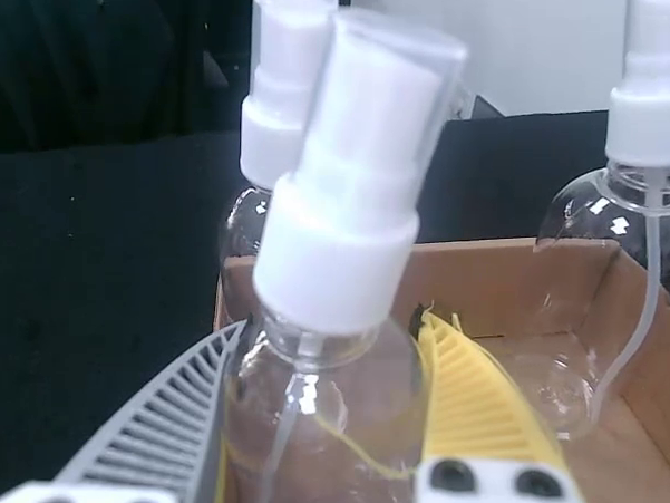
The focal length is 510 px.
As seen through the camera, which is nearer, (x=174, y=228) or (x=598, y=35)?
(x=174, y=228)

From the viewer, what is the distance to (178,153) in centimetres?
37.3

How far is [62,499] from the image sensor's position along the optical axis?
68mm

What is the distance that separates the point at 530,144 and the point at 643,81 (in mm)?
306

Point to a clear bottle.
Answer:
(326, 415)

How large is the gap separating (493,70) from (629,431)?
121.7 cm

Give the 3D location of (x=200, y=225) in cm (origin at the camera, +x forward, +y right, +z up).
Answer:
(30.5, -8.2, 1.6)

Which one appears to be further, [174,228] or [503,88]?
[503,88]

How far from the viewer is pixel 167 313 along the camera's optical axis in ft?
0.812

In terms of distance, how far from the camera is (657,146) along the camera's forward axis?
12.3 centimetres

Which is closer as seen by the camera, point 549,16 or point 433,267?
point 433,267

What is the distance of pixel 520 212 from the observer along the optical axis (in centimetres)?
33.3

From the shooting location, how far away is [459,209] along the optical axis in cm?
33.4

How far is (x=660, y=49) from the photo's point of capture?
0.374 feet

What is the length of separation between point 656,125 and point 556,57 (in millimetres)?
1051

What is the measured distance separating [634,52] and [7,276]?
288 mm

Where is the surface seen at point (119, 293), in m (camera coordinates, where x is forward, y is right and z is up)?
(0.257, -0.109, -0.022)

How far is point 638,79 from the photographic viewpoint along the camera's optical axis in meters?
0.120
